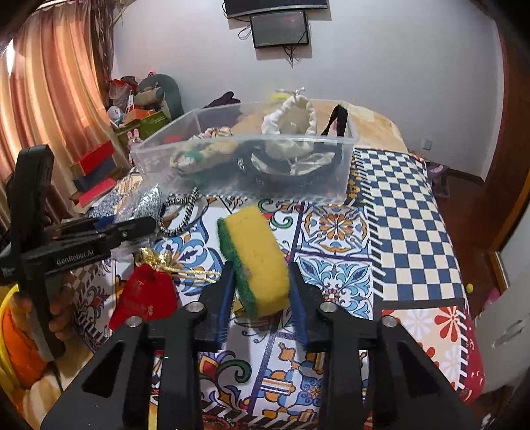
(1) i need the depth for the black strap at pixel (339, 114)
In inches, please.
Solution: ~7.2in
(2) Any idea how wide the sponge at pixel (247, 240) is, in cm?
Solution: ~2.8cm
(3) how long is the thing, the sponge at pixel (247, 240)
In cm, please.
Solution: ~6.6cm
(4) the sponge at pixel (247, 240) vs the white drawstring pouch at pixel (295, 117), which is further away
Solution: the white drawstring pouch
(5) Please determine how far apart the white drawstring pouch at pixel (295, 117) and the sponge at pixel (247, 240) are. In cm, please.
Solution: ~16.3cm
